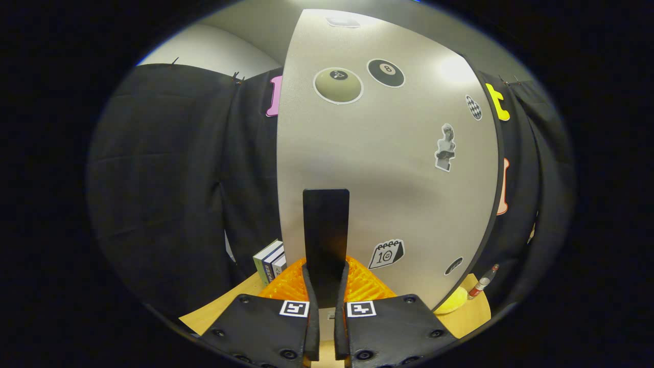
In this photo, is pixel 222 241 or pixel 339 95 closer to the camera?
pixel 339 95

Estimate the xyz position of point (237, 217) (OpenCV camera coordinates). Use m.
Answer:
(-0.486, 0.159, 0.760)

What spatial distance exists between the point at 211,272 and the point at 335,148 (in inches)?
39.81

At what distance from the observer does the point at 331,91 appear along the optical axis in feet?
0.412

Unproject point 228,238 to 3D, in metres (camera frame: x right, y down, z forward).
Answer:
(-0.589, 0.317, 0.794)

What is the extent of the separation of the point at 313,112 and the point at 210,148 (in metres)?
0.826

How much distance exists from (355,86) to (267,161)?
63.9 cm

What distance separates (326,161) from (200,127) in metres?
0.882

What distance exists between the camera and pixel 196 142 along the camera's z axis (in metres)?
0.600

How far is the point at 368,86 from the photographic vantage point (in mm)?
127

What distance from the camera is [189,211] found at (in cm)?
60.0

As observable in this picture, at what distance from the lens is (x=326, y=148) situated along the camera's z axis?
0.437ft

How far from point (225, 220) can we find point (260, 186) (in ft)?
1.120

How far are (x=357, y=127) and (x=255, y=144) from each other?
0.695 m

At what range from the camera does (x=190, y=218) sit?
1.976 ft

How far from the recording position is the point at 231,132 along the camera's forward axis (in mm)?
708

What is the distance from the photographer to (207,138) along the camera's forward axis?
0.645 metres

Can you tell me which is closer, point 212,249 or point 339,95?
point 339,95

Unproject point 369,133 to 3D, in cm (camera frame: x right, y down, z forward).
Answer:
(3.3, -5.7, 13.5)

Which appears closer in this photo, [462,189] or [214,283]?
[462,189]

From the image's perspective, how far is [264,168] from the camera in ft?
2.285
